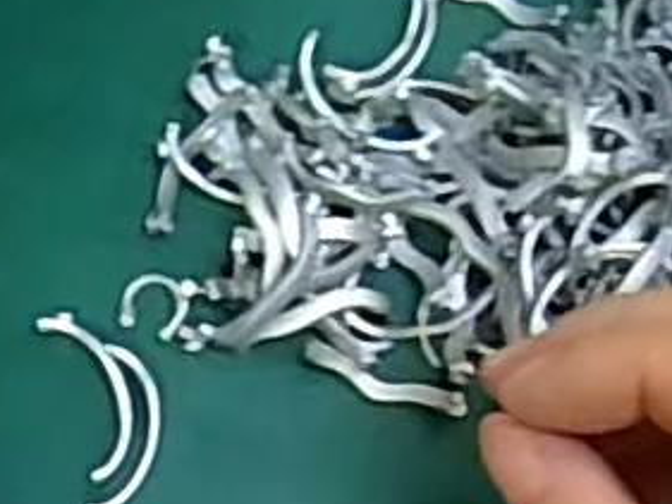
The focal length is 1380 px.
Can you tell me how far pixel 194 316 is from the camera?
0.281 m

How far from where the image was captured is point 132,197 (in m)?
0.290

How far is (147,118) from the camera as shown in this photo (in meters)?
0.298

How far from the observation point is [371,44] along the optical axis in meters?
0.306

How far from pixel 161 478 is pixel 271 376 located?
31 millimetres

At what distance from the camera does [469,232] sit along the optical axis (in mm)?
285

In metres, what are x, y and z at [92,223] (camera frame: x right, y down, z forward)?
(-0.051, -0.006, 0.288)

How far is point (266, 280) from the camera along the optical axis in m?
0.273

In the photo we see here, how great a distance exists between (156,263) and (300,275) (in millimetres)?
32

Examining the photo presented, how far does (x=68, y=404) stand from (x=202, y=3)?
0.095 metres

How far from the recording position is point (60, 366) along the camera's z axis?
0.901 feet

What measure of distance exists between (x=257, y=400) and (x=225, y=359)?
0.010 metres

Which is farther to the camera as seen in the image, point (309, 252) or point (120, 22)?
point (120, 22)

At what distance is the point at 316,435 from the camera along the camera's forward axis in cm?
27.8

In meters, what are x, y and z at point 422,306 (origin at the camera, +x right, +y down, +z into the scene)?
(0.017, 0.011, 0.284)

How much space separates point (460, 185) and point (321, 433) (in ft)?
0.192

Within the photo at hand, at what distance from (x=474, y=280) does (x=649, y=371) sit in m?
0.088

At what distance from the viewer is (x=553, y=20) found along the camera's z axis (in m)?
0.306

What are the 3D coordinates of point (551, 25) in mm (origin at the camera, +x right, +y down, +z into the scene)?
(45, -48, 306)
